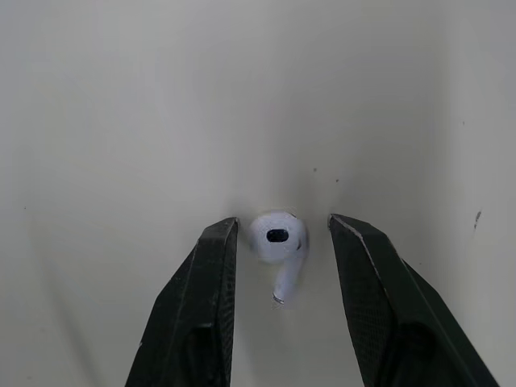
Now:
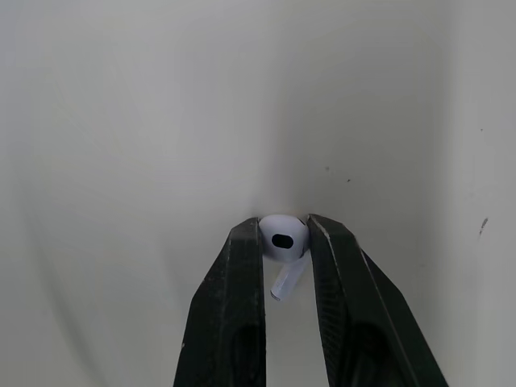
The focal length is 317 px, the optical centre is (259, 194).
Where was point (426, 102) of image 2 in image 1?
[412, 100]
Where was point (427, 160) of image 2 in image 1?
[417, 155]
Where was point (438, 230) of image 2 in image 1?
[434, 226]
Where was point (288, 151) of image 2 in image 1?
[281, 154]
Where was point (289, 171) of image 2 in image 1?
[283, 173]
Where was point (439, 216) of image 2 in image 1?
[434, 211]
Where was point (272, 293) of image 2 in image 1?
[275, 296]
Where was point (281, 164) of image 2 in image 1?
[275, 166]
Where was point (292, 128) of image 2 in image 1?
[283, 131]
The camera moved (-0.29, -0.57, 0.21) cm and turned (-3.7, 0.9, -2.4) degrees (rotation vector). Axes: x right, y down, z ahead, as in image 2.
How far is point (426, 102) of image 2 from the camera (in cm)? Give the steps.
Match in image 1: (412, 100)
Lens distortion: small
Corrected for the turn = (412, 100) rotated by (3.7, -0.9, 2.4) degrees = (413, 85)
Parallax in y = 85 - 102 = -17 px
Pixels from centre = 85 - 194 = -109 px
Depth = (focal length * move down - pixels from centre * move ahead) / parallax = (317 * (-0.57) - (-109) * 0.21) / (-17) = (-180.69 - (-22.89)) / (-17) = -157.8 / (-17) = 9.3 cm
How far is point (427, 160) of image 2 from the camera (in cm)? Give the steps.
Match in image 1: (417, 155)
Lens distortion: small
Corrected for the turn = (417, 155) rotated by (3.7, -0.9, 2.4) degrees = (414, 141)
Parallax in y = 141 - 160 = -19 px
Pixels from centre = 141 - 194 = -53 px
Depth = (focal length * move down - pixels from centre * move ahead) / parallax = (317 * (-0.57) - (-53) * 0.21) / (-19) = (-180.69 - (-11.13)) / (-19) = -169.56 / (-19) = 8.9 cm
